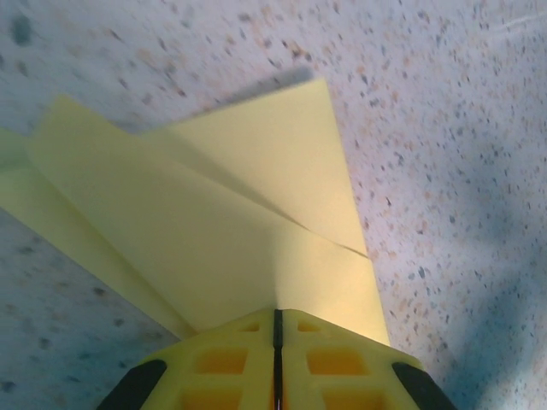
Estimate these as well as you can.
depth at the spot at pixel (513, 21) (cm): 14.4
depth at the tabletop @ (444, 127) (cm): 12.6
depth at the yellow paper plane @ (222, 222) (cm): 8.3
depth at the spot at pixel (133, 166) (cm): 7.1
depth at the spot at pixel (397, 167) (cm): 11.5
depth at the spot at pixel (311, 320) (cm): 8.1
